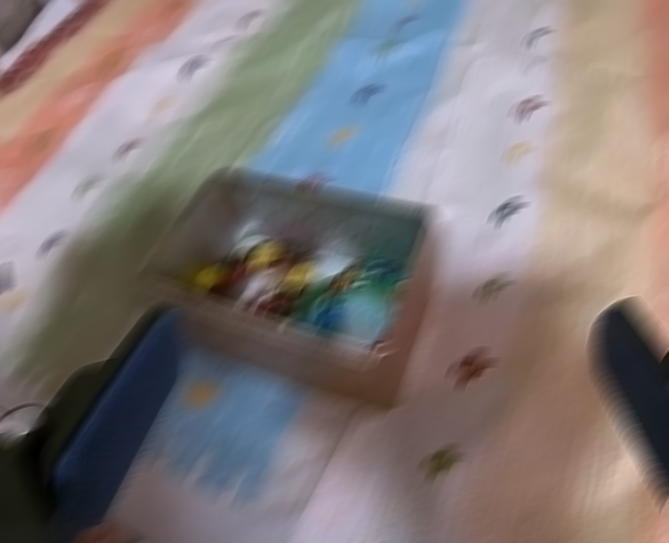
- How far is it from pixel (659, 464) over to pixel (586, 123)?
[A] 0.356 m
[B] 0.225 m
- [A] 0.356 m
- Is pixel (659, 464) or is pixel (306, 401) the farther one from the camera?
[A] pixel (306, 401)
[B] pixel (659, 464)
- [A] pixel (306, 401)
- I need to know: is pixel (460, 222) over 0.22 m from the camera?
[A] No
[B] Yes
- [B] Yes
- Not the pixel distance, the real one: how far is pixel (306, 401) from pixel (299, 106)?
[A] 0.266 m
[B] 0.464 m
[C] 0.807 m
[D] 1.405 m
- [A] 0.266 m
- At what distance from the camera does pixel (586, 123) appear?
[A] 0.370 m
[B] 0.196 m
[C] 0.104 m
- [A] 0.370 m
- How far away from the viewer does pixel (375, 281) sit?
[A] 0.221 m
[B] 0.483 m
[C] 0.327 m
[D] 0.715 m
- [C] 0.327 m
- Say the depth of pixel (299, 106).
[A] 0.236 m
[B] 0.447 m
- [B] 0.447 m
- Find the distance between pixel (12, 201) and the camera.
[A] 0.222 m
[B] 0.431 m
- [B] 0.431 m
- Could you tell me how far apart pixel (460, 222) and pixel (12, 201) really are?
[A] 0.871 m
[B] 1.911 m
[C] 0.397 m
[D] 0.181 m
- [C] 0.397 m
